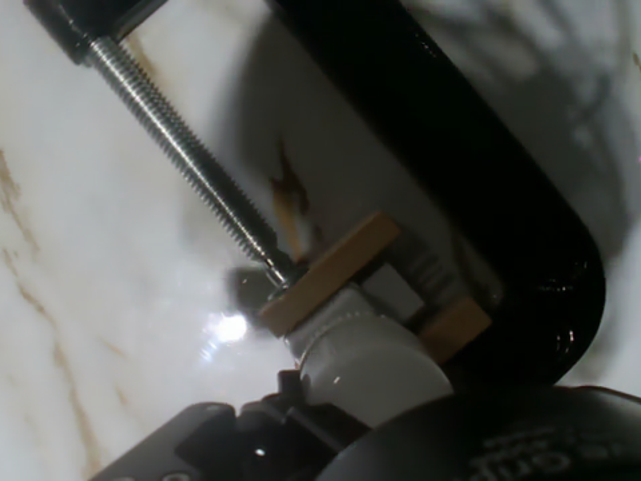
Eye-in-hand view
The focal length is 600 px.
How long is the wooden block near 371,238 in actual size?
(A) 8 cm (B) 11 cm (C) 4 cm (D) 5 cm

(A)

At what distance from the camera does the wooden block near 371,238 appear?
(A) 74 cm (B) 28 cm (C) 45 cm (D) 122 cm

(B)

